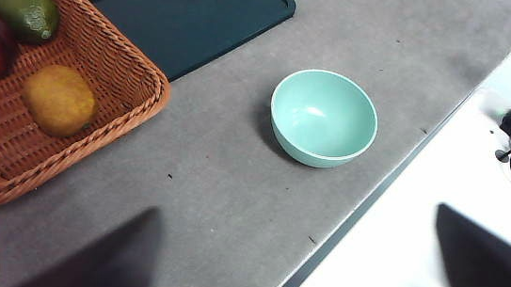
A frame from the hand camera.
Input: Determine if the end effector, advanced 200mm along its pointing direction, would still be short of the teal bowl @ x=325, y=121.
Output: yes
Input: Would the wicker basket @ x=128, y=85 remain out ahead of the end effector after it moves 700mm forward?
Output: no
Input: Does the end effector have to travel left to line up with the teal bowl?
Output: no
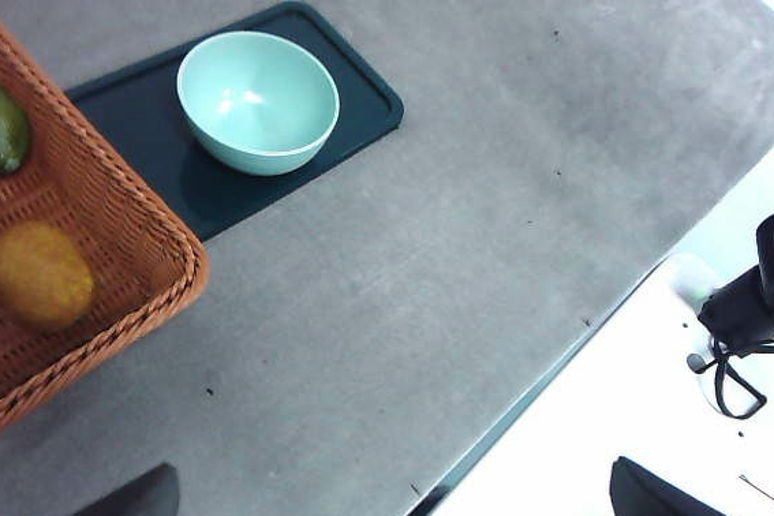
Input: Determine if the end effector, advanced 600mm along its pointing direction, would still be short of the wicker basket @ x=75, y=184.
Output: no
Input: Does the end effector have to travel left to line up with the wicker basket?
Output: yes
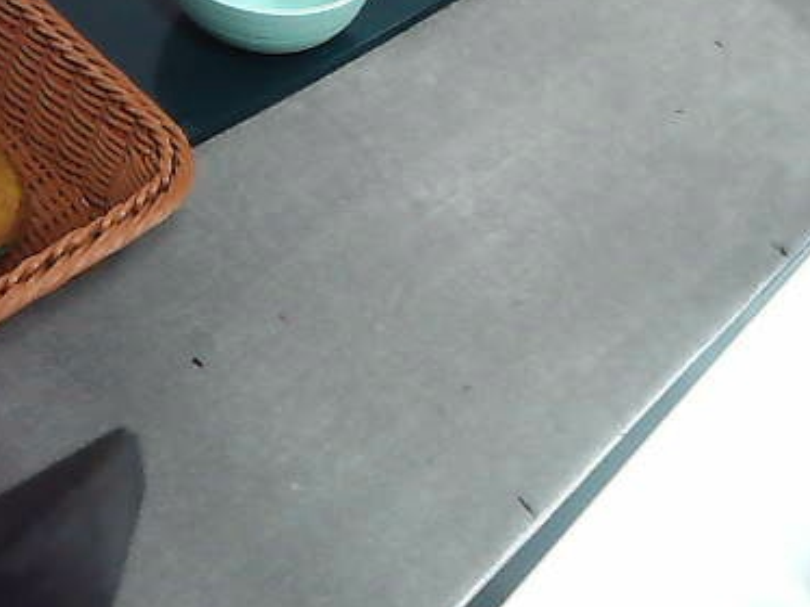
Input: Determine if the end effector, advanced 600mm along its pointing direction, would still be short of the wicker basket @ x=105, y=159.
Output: no
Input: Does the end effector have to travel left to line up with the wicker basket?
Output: yes
